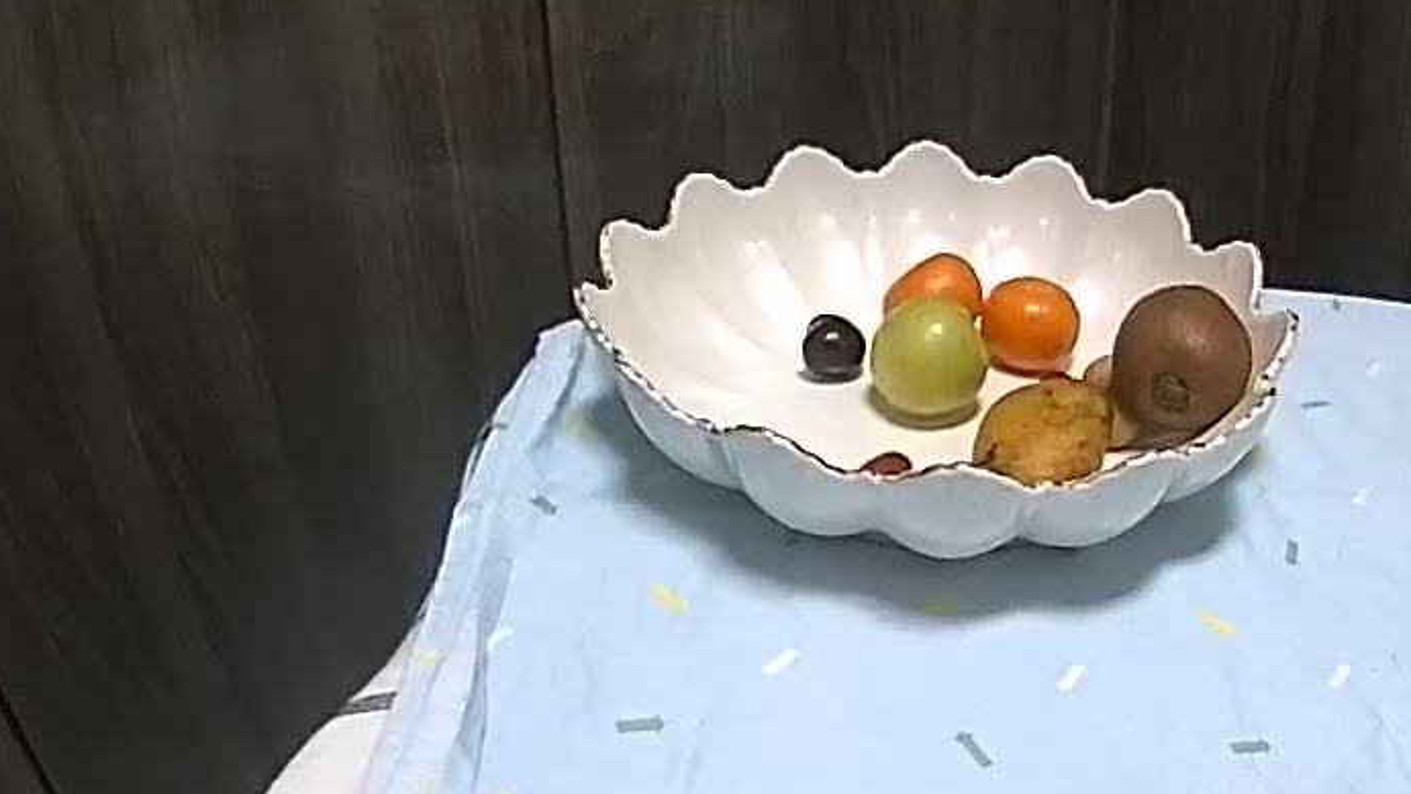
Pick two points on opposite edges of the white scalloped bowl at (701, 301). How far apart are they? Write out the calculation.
True size: about 27.0 cm
Edge pixels: (578, 309), (1272, 390)
Size in the image = sqrt((1272 - 578)^2 + (390 - 309)^2) = 699 px
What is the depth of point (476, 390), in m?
0.72
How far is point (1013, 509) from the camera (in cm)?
38.8
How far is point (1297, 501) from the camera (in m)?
0.47
